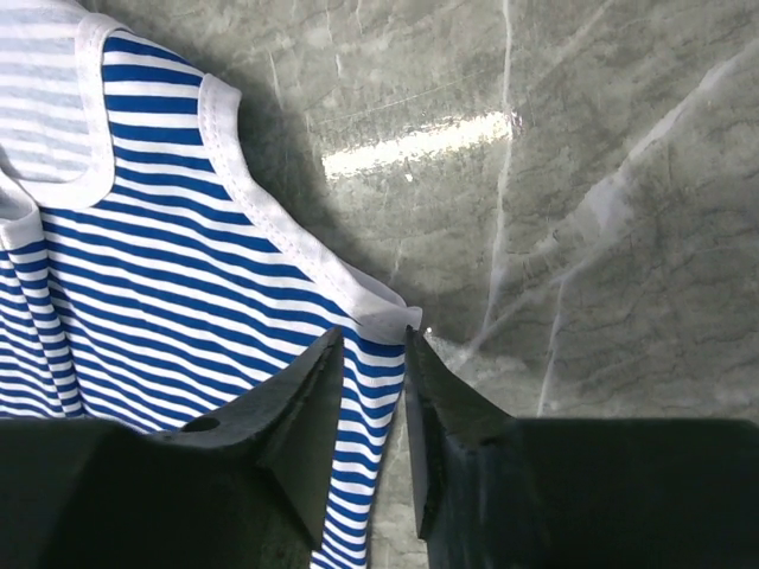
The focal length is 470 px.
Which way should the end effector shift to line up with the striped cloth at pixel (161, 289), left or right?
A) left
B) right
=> A)
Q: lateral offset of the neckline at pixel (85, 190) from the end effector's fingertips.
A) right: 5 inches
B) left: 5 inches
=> B)
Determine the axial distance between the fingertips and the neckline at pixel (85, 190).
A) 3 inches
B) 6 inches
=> A)
